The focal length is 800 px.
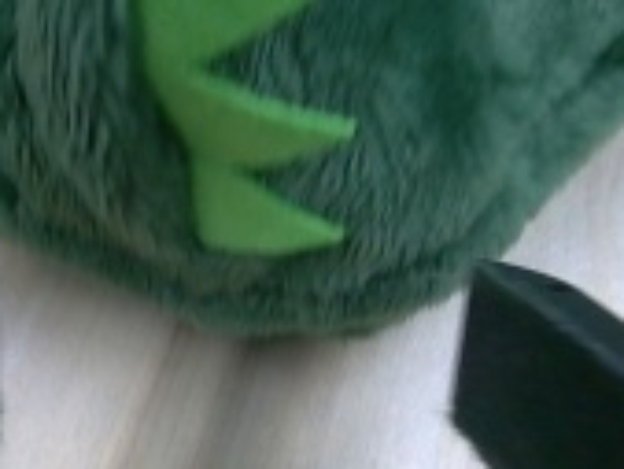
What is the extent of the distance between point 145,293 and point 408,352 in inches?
2.24

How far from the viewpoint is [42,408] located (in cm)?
14.0

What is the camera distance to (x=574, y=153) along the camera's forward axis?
143mm

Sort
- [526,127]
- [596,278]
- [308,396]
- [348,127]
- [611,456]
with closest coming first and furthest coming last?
[611,456]
[348,127]
[526,127]
[308,396]
[596,278]

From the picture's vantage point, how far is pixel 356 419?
152mm

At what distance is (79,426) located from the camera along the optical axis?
0.140 metres

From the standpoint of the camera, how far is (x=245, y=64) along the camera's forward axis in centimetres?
9.2

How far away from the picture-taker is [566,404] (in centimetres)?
8.5

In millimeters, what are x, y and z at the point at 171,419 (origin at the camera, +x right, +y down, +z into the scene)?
(-26, 34, 144)

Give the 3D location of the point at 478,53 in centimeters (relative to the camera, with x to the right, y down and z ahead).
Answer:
(2.1, -2.3, 11.0)

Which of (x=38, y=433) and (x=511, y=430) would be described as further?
(x=38, y=433)

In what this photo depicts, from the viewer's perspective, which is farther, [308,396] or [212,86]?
[308,396]

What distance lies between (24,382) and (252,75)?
81 mm

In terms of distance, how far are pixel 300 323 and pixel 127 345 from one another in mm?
40

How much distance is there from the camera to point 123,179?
0.097 metres

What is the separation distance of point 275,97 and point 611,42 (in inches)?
2.91

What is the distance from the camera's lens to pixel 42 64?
0.293 feet

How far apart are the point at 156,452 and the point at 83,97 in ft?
0.248

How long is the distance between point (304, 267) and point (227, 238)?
0.015 m

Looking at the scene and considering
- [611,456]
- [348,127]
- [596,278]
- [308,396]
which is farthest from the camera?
[596,278]

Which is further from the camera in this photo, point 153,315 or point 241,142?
point 153,315

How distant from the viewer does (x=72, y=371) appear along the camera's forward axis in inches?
5.67

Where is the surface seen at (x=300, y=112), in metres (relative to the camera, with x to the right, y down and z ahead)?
(-0.002, -0.014, 0.096)
